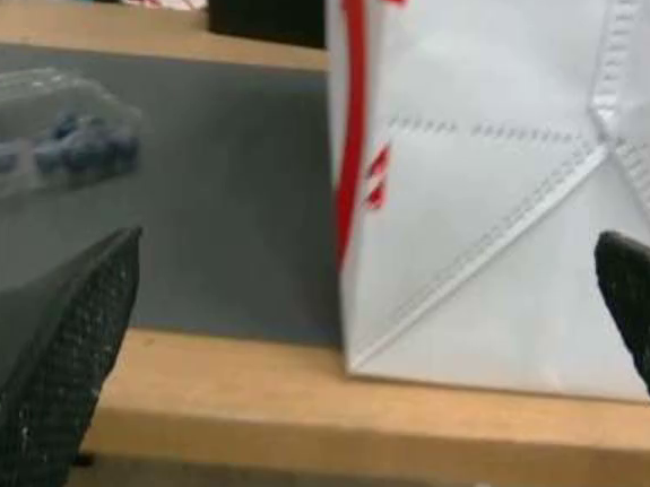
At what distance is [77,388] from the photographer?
9.2 centimetres

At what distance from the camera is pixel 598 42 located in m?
0.20

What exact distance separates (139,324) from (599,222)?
8.52 inches

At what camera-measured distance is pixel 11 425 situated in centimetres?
7.3

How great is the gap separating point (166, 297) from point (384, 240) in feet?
0.44

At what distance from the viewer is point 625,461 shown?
0.749ft

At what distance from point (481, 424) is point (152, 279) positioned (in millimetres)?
184

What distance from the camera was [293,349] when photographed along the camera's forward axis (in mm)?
269

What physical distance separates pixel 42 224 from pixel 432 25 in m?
0.27

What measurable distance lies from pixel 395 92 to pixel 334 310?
116 mm

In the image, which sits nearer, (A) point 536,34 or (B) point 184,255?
(A) point 536,34

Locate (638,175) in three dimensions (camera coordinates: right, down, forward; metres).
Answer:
(0.124, -0.020, 0.217)

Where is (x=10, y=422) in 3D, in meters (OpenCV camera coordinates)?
(-0.042, 0.018, 0.073)

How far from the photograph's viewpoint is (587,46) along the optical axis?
0.657 feet

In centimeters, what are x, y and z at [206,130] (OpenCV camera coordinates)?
(-10.4, -7.4, 47.3)

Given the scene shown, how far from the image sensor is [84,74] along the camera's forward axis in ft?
1.84

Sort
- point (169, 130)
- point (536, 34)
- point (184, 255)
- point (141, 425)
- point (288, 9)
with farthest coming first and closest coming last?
point (288, 9)
point (169, 130)
point (184, 255)
point (141, 425)
point (536, 34)

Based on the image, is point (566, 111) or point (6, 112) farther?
point (6, 112)

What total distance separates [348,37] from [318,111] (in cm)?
27.7

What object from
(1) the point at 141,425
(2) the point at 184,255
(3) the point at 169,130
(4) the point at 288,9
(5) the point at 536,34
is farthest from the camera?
(4) the point at 288,9

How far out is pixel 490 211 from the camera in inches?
8.68

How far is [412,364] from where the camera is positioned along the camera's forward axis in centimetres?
24.5

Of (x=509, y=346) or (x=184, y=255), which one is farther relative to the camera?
(x=184, y=255)
